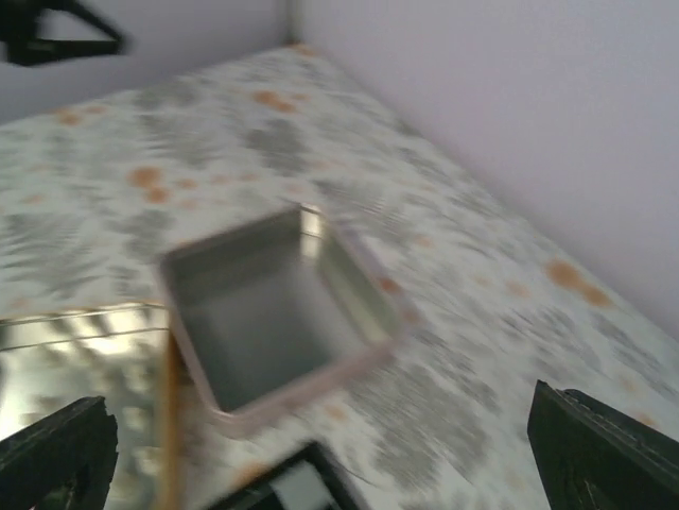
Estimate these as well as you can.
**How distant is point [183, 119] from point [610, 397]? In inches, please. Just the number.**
24.8

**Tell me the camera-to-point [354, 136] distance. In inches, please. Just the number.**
26.2

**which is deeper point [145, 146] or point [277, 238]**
point [145, 146]

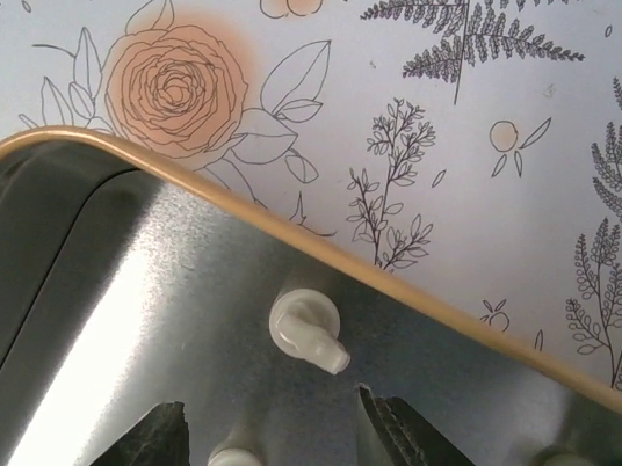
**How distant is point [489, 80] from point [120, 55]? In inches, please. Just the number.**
4.0

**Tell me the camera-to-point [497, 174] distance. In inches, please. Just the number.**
5.7

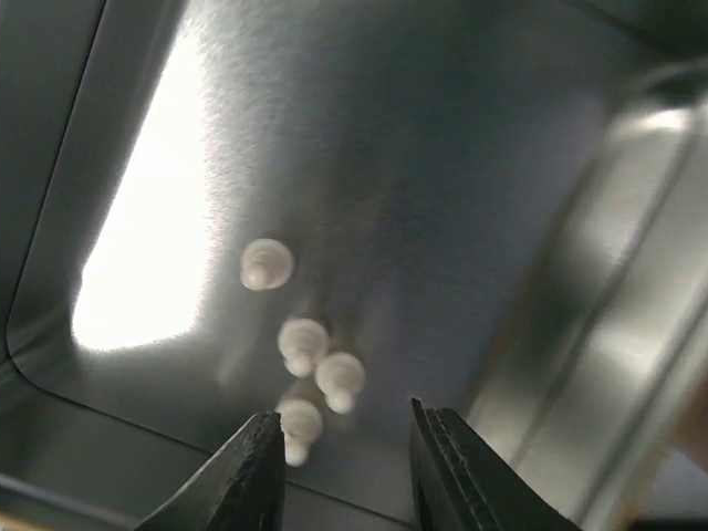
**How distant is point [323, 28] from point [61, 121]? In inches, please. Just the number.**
3.3

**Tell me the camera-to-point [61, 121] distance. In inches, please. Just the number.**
5.6

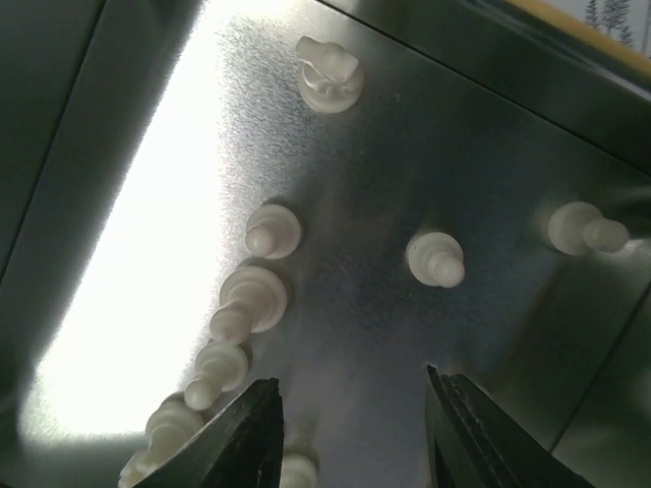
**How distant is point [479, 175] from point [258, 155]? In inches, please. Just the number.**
2.6

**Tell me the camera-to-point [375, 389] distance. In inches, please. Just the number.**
5.5

